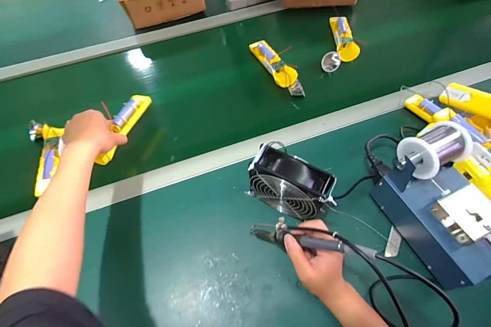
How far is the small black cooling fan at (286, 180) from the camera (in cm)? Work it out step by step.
Opposite edges: (254, 158), (336, 205)
True size ~ 15.4 cm
Apparent size = sqrt((336 - 254)**2 + (205 - 158)**2) = 95 px
Focal length ~ 260 px
Depth = focal length * true size / apparent size = 260 * 15.4 / 95 = 42.1 cm
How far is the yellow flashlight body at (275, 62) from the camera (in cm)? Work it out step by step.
Opposite edges: (257, 41), (292, 85)
True size ~ 13.8 cm
Apparent size = sqrt((292 - 257)**2 + (85 - 41)**2) = 56 px
Depth = focal length * true size / apparent size = 260 * 13.8 / 56 = 64.1 cm
